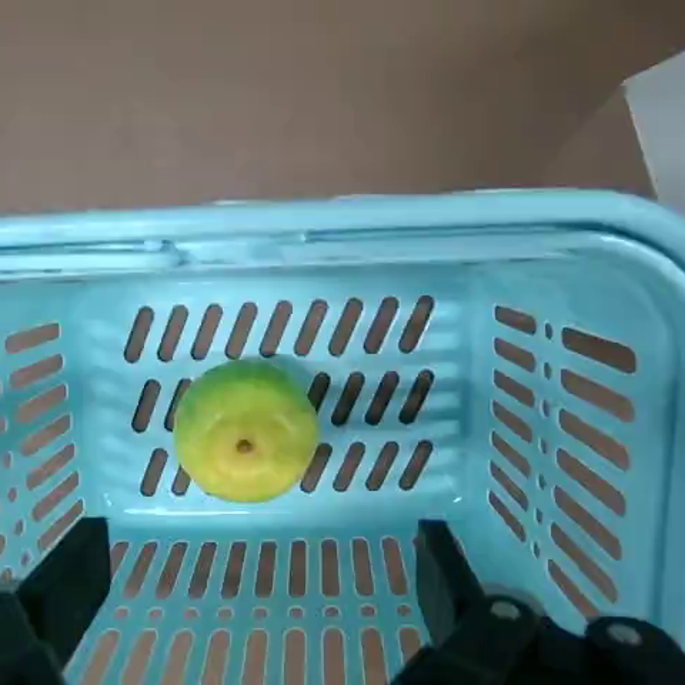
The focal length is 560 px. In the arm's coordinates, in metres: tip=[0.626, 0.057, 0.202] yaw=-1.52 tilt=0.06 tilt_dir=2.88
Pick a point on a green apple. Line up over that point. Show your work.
Green apple: at (247, 433)
Going straight down, the gripper lands at: (289, 390)
Offset right in the image ≈ -0.022 m
Offset up in the image ≈ -0.018 m
Image right, in the arm's axes = (cos(yaw), sin(yaw)) = (cos(-1.52), sin(-1.52)) = (0.051, -0.999)
Image up, in the arm's axes = (-sin(yaw), cos(yaw)) = (0.999, 0.051)
Move = offset right × image right + offset up × image up = -0.022 × (0.051, -0.999) + (-0.018) × (0.999, 0.051) = (-0.019, 0.021) m
Goal = tip + move = (0.626, 0.057) + (-0.019, 0.021) = (0.607, 0.078) m
Length of the move = √((-0.019)² + 0.021²) = 0.028 m
Lined up already (within 0.02 m)? 0.028 ≥ 0.02, so no
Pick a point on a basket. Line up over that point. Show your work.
Basket: at (407, 214)
Going straight down, the gripper lands at: (289, 390)
Offset right in the image ≈ 0.040 m
Offset up in the image ≈ 0.087 m
Image right, in the arm's axes = (cos(yaw), sin(yaw)) = (cos(-1.52), sin(-1.52)) = (0.051, -0.999)
Image up, in the arm's axes = (-sin(yaw), cos(yaw)) = (0.999, 0.051)
Move = offset right × image right + offset up × image up = 0.040 × (0.051, -0.999) + 0.087 × (0.999, 0.051) = (0.089, -0.036) m
Goal = tip + move = (0.626, 0.057) + (0.089, -0.036) = (0.715, 0.021) m
Length of the move = √(0.089² + (-0.036)²) = 0.096 m
Lined up already (within 0.02 m)? 0.096 ≥ 0.02, so no
